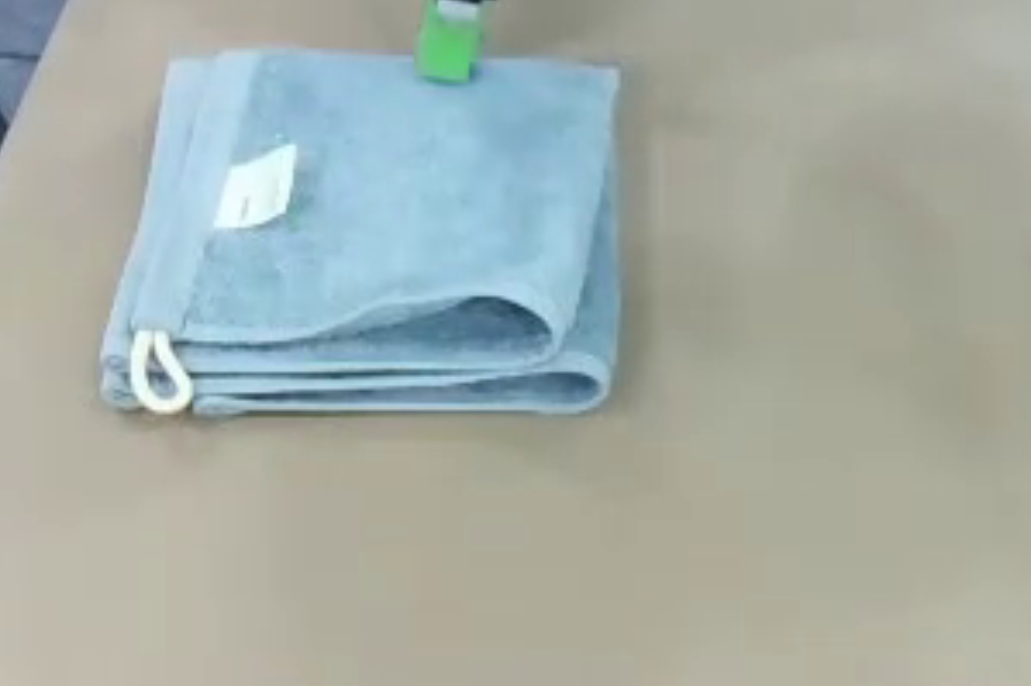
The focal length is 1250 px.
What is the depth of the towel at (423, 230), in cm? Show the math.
Actual size ≈ 18.8 cm
Edges: (139, 230), (615, 230)
Apparent size = 615 − 139 = 476 px
Depth = focal length × actual size / apparent size = 1250 × 18.8 / 476 = 49.4 cm
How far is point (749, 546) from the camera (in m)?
0.417
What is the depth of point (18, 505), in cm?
40.4
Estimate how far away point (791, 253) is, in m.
0.496
